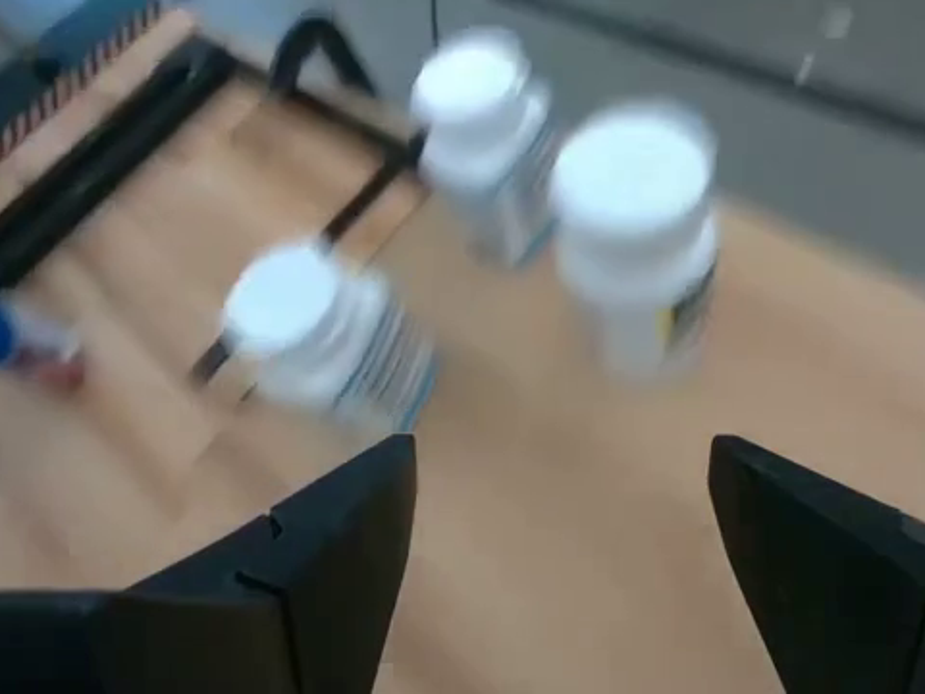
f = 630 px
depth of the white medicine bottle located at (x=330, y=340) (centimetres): 19.1
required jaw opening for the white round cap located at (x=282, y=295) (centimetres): 4.0
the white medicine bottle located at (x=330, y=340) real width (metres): 0.050
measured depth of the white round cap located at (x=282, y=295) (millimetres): 195
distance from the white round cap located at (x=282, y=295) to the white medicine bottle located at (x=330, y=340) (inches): 0.8
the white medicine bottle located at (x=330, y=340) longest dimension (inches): 3.3
